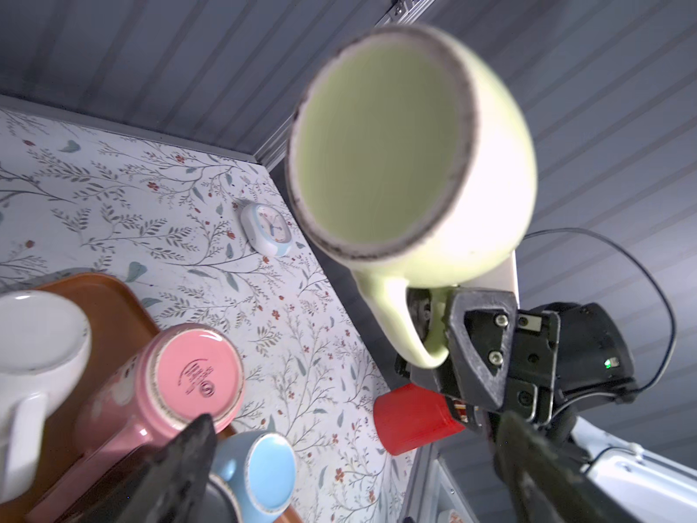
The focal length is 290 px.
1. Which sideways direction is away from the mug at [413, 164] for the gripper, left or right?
Left
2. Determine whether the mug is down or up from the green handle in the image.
Up
